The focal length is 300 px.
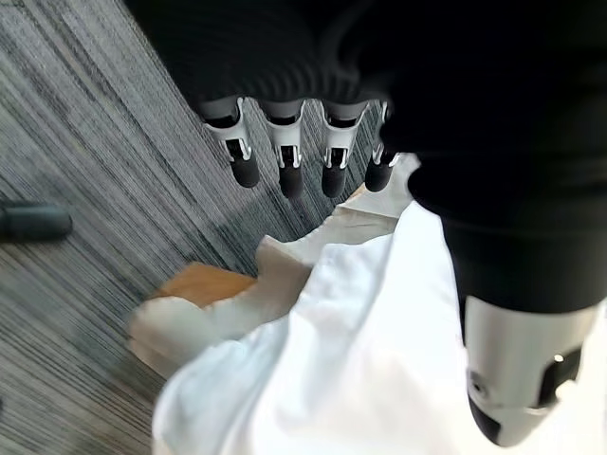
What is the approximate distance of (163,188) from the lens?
59.3 cm

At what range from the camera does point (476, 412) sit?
0.081 meters

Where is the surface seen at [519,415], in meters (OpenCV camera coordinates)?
(0.051, 0.042, 0.072)

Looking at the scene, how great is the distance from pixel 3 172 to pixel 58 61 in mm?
193

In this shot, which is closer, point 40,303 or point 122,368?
point 40,303

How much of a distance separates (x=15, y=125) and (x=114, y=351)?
16.20 inches

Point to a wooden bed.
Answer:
(194,282)

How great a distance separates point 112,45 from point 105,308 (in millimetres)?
463

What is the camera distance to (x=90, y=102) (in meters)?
0.500

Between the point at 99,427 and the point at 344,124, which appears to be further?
the point at 99,427

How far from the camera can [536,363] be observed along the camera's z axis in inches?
2.51

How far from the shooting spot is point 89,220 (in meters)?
0.523

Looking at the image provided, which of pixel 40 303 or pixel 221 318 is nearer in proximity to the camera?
pixel 221 318

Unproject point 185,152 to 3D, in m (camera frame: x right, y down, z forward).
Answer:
(-0.256, -0.189, 0.611)

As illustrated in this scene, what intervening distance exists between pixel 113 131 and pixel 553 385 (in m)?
0.654

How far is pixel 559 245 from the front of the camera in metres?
0.052

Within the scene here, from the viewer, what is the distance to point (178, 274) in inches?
24.47

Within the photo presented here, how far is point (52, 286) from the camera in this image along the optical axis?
503mm
